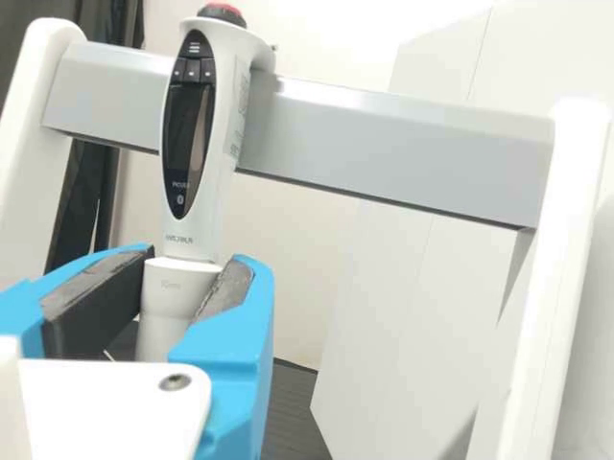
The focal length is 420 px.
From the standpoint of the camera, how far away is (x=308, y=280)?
3.288 ft

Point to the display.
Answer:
(184, 139)

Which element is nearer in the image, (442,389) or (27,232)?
(27,232)

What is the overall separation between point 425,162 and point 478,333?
5.44 inches

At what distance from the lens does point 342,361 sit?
1.471ft

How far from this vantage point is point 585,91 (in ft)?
0.758

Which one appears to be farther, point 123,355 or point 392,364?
point 123,355

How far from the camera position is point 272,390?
61.9 centimetres

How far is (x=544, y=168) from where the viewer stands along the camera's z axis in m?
0.184

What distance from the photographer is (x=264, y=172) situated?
207mm

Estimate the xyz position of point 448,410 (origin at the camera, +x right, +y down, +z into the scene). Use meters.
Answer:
(0.093, 0.123, 0.287)

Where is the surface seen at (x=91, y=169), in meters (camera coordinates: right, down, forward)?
(-0.537, -0.148, 1.034)

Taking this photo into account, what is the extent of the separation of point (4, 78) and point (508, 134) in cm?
101.9

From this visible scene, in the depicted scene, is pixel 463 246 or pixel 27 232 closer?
pixel 27 232

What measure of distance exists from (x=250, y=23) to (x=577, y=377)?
991 millimetres

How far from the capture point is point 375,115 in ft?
0.642

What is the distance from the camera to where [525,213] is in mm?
185

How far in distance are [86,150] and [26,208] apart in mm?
906
